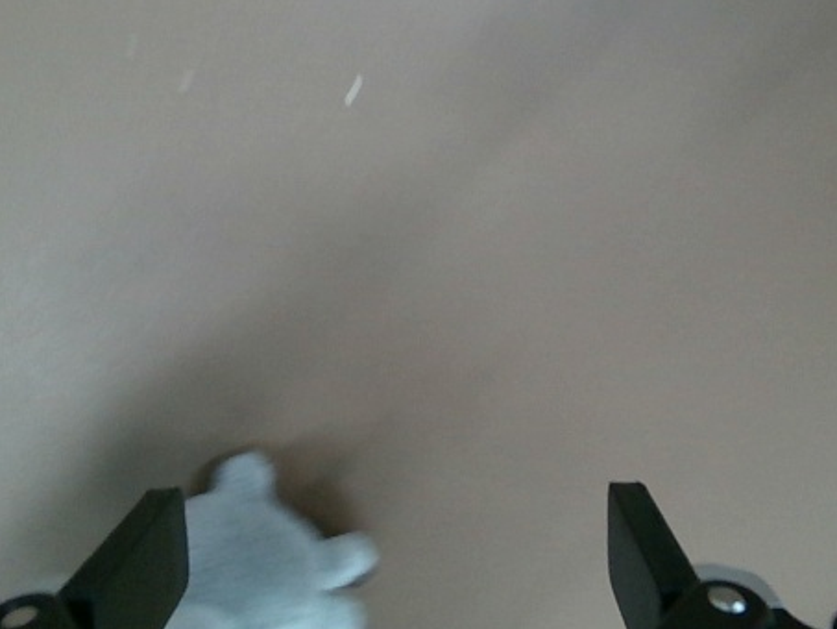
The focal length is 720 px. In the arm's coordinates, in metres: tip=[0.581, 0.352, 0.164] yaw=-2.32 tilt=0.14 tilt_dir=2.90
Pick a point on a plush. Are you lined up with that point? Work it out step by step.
Plush: pixel (266, 598)
Spot straight below the gripper: (393, 285)
Offset right in the picture ≈ -0.053 m
Offset up in the picture ≈ -0.105 m
Picture right, in the arm's axes = (cos(yaw), sin(yaw)) = (cos(-2.32), sin(-2.32)) = (-0.681, -0.732)
Picture up, in the arm's axes = (-sin(yaw), cos(yaw)) = (0.732, -0.681)
Move = offset right × picture right + offset up × picture up = -0.053 × (-0.681, -0.732) + (-0.105) × (0.732, -0.681) = (-0.041, 0.110) m
Target = tip + move = (0.581, 0.352) + (-0.041, 0.110) = (0.540, 0.462) m
Length of the move = √((-0.041)² + 0.110²) = 0.117 m
Lined up (within 0.02 m)? 0.117 ≥ 0.02, so no
